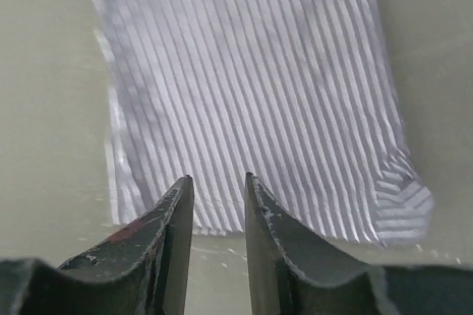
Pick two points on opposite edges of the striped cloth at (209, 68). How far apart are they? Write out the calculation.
Actual size ≈ 17.9 cm
Opposite edges: (111, 77), (385, 52)
Apparent size = √((385 − 111)² + (77 − 52)²) = 275 px
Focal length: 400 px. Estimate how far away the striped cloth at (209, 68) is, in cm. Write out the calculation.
Depth = focal length × actual size / apparent size = 400 × 17.9 / 275 = 26.0 cm
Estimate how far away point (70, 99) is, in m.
0.268
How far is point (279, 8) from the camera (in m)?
0.255
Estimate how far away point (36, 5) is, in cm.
26.3
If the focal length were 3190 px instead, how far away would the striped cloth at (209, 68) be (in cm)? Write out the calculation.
Depth = focal length × actual size / apparent size = 3190 × 17.9 / 275 = 207.6 cm
